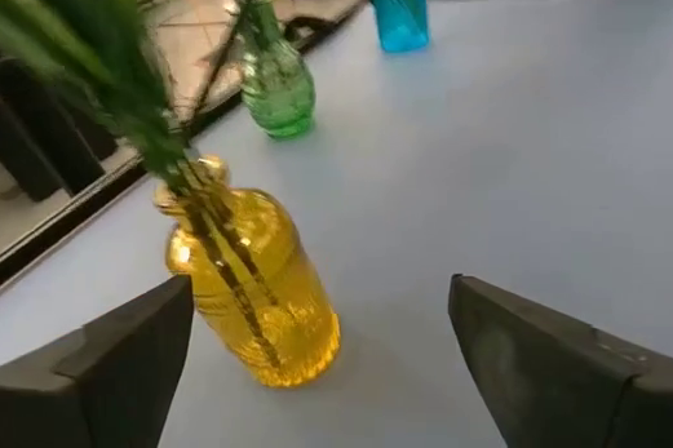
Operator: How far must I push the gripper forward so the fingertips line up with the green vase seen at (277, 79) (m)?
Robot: ~0.322 m
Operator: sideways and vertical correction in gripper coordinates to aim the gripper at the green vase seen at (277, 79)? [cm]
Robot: left by 1.9 cm / up by 4.5 cm
